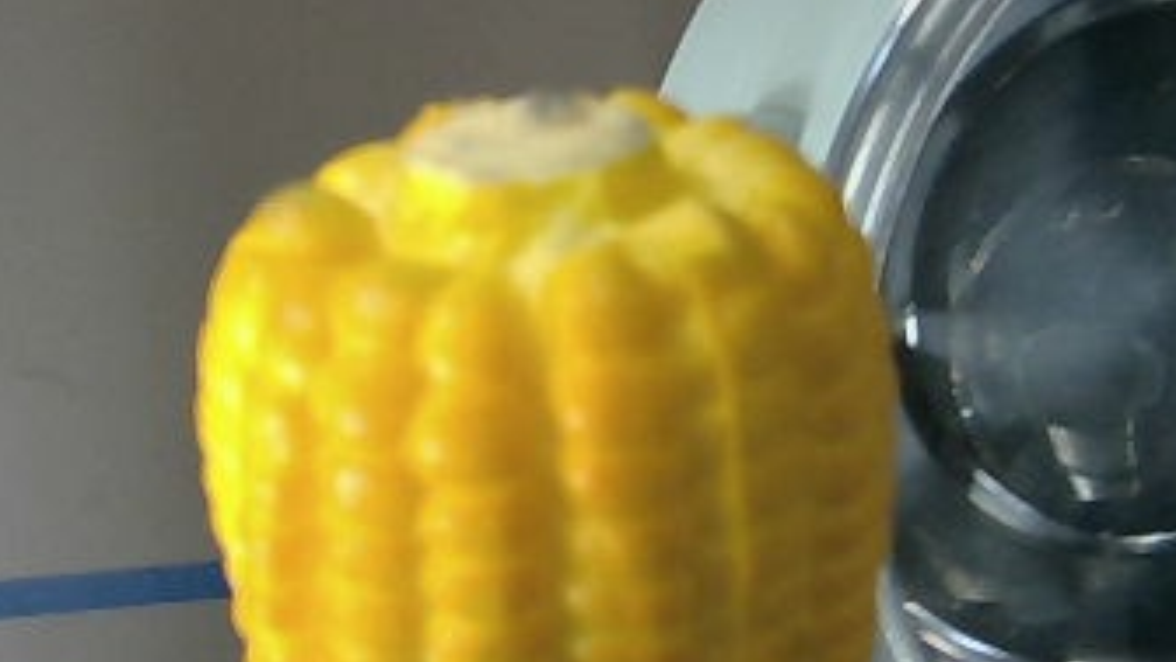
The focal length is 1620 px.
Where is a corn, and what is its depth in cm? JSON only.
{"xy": [544, 369], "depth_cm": 11.2}
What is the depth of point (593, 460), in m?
0.112
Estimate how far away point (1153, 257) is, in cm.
38.4
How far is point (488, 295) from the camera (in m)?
0.113
